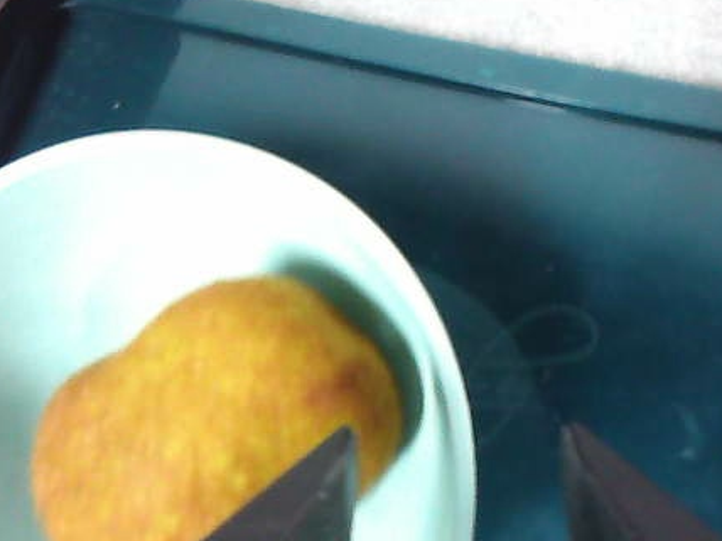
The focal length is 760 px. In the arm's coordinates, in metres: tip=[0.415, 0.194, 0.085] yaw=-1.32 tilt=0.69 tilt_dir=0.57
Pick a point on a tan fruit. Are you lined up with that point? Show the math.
Tan fruit: at (208, 432)
Spot straight below the gripper: (461, 451)
Offset right in the image: about -0.046 m
Offset up in the image: about 0.003 m
Image right, in the arm's axes = (cos(yaw), sin(yaw)) = (cos(-1.32), sin(-1.32)) = (0.248, -0.969)
Image up, in the arm's axes = (-sin(yaw), cos(yaw)) = (0.969, 0.248)
Move = offset right * image right + offset up * image up = -0.046 * (0.248, -0.969) + 0.003 * (0.969, 0.248) = (-0.009, 0.045) m
Goal = tip + move = (0.415, 0.194) + (-0.009, 0.045) = (0.406, 0.239) m
Length of the move = sqrt((-0.009)^2 + 0.045^2) = 0.046 m
Lined up (within 0.02 m)? 0.046 >= 0.02, so no
